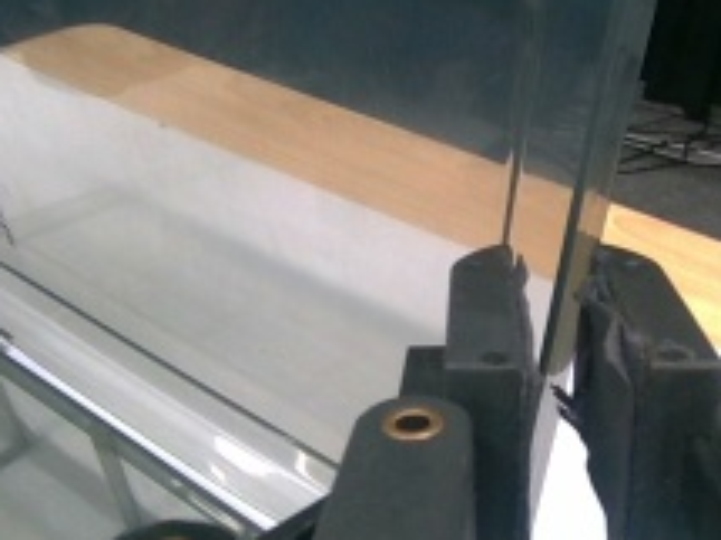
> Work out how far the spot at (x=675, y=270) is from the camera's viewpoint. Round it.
About 31 cm.
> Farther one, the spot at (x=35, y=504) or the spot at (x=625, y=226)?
The spot at (x=625, y=226) is farther.
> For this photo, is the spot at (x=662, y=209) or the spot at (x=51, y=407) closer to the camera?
The spot at (x=51, y=407) is the nearer one.
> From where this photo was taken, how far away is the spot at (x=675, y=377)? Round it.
The camera is 7 cm from the spot at (x=675, y=377).
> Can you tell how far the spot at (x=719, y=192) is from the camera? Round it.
155 cm or so.
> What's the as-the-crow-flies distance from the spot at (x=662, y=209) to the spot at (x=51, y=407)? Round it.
About 151 cm.
